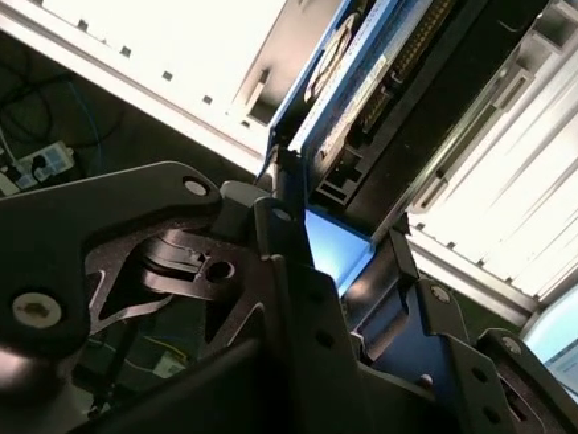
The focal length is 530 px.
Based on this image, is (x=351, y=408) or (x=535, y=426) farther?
(x=535, y=426)

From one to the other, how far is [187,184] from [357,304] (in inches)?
2.25

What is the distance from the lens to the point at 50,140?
133.9cm

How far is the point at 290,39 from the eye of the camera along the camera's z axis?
1.443 ft

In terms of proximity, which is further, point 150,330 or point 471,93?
point 150,330

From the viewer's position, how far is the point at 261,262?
0.102 m

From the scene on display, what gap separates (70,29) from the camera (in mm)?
446

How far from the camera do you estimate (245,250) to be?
0.369ft

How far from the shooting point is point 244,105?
46.4 cm

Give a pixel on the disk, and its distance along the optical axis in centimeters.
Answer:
(401, 45), 13.0 centimeters

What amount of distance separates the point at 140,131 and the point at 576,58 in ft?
3.537

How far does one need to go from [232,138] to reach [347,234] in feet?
1.190

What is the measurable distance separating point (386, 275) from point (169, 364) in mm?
1550

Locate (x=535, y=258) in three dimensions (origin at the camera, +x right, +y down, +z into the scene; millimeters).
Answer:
(251, 43, 531)

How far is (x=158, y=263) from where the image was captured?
10.8 centimetres

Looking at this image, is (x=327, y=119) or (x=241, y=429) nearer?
(x=241, y=429)

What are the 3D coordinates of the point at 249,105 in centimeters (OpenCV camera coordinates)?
(-3.3, -9.1, 43.5)

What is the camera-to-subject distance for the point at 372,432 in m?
0.071
